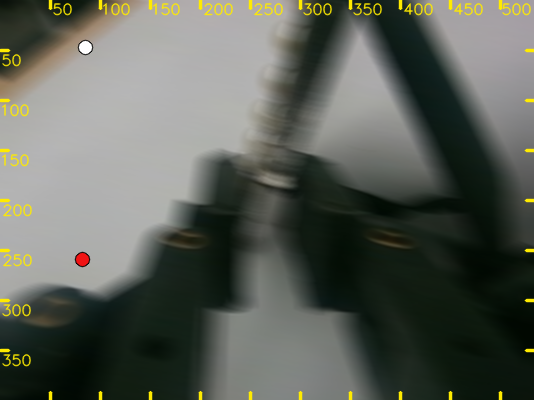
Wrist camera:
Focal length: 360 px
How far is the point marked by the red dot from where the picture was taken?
Estimated at 0.197 meters.
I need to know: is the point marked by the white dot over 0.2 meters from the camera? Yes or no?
yes
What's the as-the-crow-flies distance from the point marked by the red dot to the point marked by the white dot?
Just about 0.284 meters.
